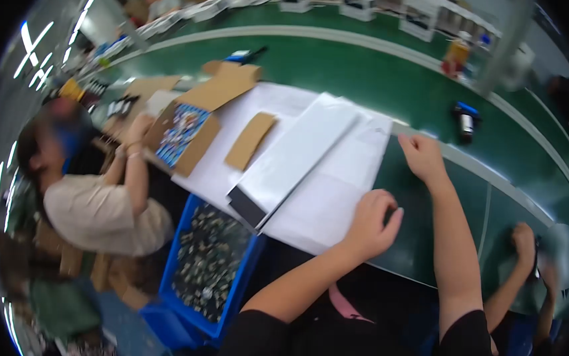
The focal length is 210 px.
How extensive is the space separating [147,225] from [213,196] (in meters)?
0.407

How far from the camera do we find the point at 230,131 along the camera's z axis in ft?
1.734

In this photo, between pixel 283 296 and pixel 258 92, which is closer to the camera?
pixel 283 296

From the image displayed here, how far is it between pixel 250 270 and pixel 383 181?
1.452 ft

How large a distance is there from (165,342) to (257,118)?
121.3cm

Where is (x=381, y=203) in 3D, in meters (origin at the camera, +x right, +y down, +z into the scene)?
(0.168, 0.042, 0.325)

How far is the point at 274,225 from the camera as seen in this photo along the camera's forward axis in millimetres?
419

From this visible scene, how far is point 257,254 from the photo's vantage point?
1.845 ft

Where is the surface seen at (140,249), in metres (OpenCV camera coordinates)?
(-0.581, 0.274, 0.633)

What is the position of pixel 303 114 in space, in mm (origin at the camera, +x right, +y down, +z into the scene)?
(45, -157, 487)

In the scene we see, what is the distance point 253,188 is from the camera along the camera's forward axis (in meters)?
0.438

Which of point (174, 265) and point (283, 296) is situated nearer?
point (283, 296)

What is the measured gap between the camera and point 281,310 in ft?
0.967

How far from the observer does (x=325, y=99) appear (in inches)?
19.49

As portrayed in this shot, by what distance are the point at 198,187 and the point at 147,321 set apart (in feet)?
3.189

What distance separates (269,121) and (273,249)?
40.2 cm

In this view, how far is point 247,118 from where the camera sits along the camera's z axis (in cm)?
54.1

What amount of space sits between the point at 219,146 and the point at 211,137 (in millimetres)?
180

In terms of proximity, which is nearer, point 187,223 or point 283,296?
point 283,296

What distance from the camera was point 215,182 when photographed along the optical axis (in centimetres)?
48.1

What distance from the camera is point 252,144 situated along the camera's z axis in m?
0.480
